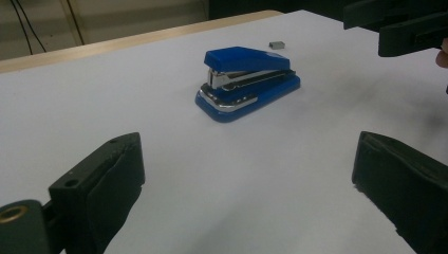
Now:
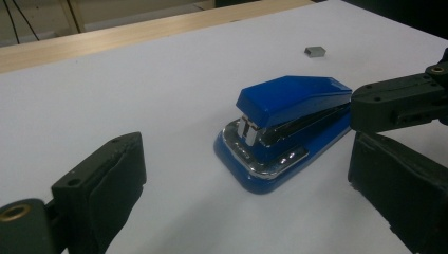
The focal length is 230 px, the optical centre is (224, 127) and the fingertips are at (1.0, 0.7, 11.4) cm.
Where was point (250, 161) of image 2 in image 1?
[216, 101]
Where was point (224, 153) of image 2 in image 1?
[201, 102]
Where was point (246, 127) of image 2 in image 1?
[211, 77]
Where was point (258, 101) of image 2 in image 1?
[214, 55]
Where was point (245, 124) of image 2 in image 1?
[211, 75]
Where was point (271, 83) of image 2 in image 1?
[225, 48]
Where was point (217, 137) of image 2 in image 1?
[196, 93]
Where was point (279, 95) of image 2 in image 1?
[229, 54]
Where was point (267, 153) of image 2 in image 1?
[228, 96]
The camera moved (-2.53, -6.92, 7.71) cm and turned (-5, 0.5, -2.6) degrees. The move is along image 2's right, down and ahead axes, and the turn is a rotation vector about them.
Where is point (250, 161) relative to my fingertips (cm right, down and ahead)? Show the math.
Match in image 1: (216, 101)
Lens distortion: small
Without the rotation = (216, 101) rotated by (5, -0.5, 2.6) degrees = (216, 80)
Parallax in y = 80 − 161 = -81 px
Pixels from centre = 80 − 127 = -47 px
Depth = (focal length × move down − pixels from centre × move ahead) ÷ parallax = (230 × (-6.92) − (-47) × 7.71) ÷ (-81) = (-1591.6 − (-362.37)) ÷ (-81) = -1229.23 ÷ (-81) = 15.2 cm
Right of the camera = (x − centre x) × depth ÷ focal length = (250 − 224) × 15.2 ÷ 230 = 1.7 cm
Down from the camera = (y − centre y) × depth ÷ focal length = (161 − 127) × 15.2 ÷ 230 = 2.2 cm
Offset = (right, down, depth) − fingertips = (1.7, 2.2, 15.2) − (1.0, 0.7, 11.4) = (0.7, 1.5, 3.8) cm
Between the fingers? no
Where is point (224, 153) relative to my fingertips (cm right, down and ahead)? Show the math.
Match in image 1: (201, 102)
Lens distortion: small
Without the rotation = (201, 102) rotated by (5, -0.5, 2.6) degrees = (200, 80)
Parallax in y = 80 − 153 = -73 px
Pixels from centre = 80 − 127 = -47 px
Depth = (focal length × move down − pixels from centre × move ahead) ÷ parallax = (230 × (-6.92) − (-47) × 7.71) ÷ (-73) = (-1591.6 − (-362.37)) ÷ (-73) = -1229.23 ÷ (-73) = 16.8 cm
Right of the camera = (x − centre x) × depth ÷ focal length = (224 − 224) × 16.8 ÷ 230 = 0.0 cm
Down from the camera = (y − centre y) × depth ÷ focal length = (153 − 127) × 16.8 ÷ 230 = 1.9 cm
Offset = (right, down, depth) − fingertips = (0.0, 1.9, 16.8) − (1.0, 0.7, 11.4) = (-1.0, 1.2, 5.4) cm
Between the fingers? no
